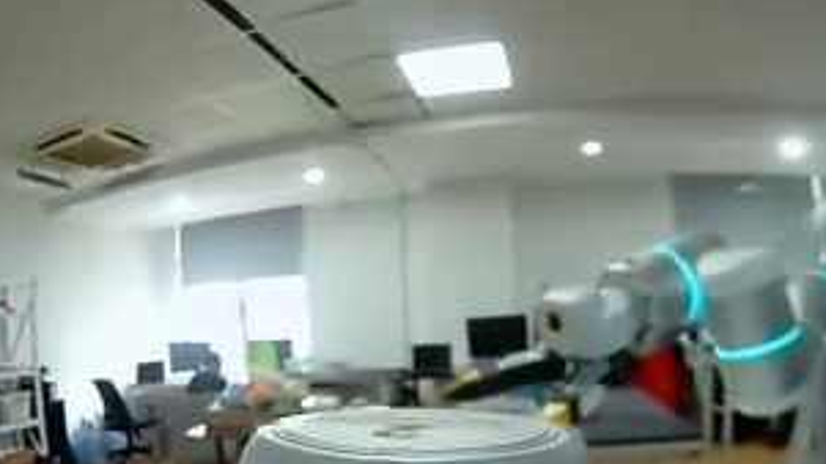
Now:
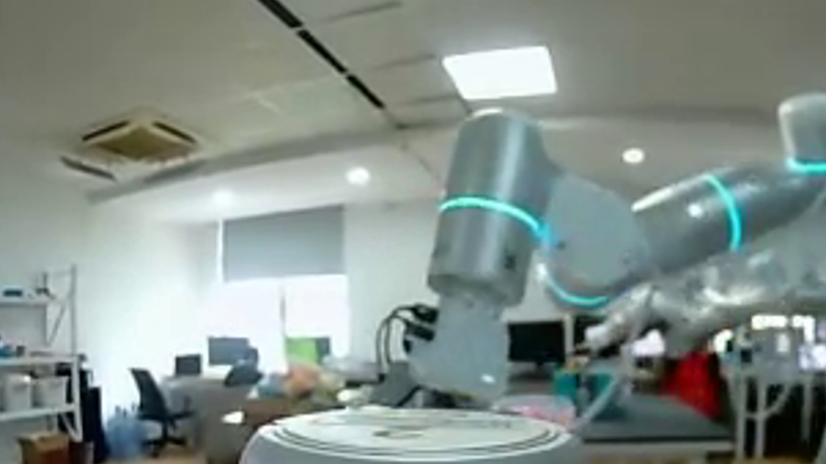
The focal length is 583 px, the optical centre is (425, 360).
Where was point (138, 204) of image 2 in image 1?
[95, 212]
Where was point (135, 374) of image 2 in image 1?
[98, 385]
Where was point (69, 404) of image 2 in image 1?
[34, 419]
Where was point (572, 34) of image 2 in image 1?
[526, 30]
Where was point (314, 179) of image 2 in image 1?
[270, 181]
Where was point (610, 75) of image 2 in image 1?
[565, 71]
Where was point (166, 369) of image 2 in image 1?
[128, 377]
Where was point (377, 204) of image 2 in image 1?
[334, 204]
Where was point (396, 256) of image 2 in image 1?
[355, 256]
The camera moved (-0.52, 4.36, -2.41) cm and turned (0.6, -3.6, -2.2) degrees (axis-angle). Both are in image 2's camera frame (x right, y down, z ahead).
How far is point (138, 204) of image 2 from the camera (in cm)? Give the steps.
Match in image 1: (95, 212)
Lens distortion: too large to triangulate
Depth ≈ 496.6 cm
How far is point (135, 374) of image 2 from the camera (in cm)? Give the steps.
Match in image 1: (98, 385)
Lens distortion: too large to triangulate
Depth ≈ 499.2 cm
